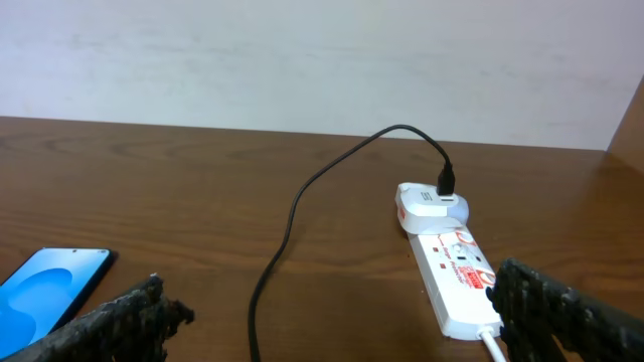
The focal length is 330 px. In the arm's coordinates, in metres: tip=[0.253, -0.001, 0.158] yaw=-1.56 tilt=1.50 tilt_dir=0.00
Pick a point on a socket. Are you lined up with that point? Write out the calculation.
Socket: at (454, 266)
Where the gripper would land if it went straight down: below the image
Offset right in the image ≈ 0.137 m
Offset up in the image ≈ 0.165 m
Image right, in the arm's axes = (cos(yaw), sin(yaw)) = (cos(-1.56), sin(-1.56)) = (0.011, -1.000)
Image up, in the arm's axes = (-sin(yaw), cos(yaw)) = (1.000, 0.011)
Move = offset right × image right + offset up × image up = 0.137 × (0.011, -1.000) + 0.165 × (1.000, 0.011) = (0.167, -0.135) m
Goal = tip + move = (0.253, -0.001) + (0.167, -0.135) = (0.420, -0.136) m
Distance to move = √(0.167² + (-0.135)²) = 0.215 m
Lined up (within 0.02 m)? 0.215 ≥ 0.02, so no
